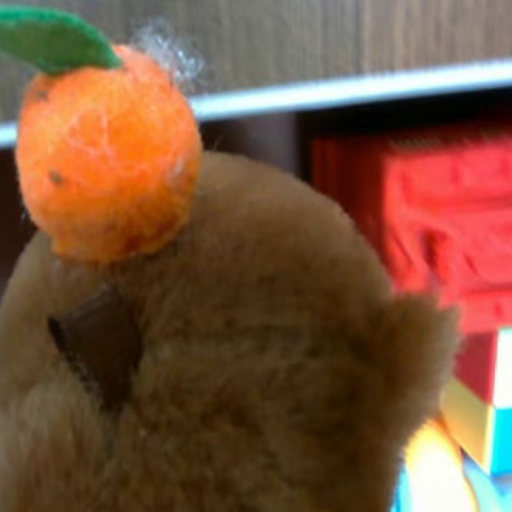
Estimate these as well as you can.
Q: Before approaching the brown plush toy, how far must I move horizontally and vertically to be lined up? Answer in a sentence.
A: Shift 1.2 centimetres right and 2.3 centimetres up.
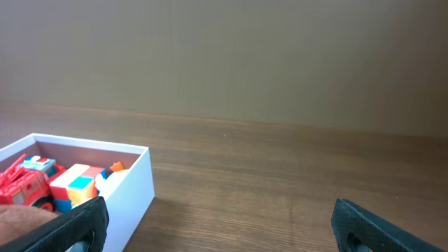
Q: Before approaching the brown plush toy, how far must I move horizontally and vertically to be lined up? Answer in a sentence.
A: Shift 19.1 centimetres left and 9.9 centimetres down.
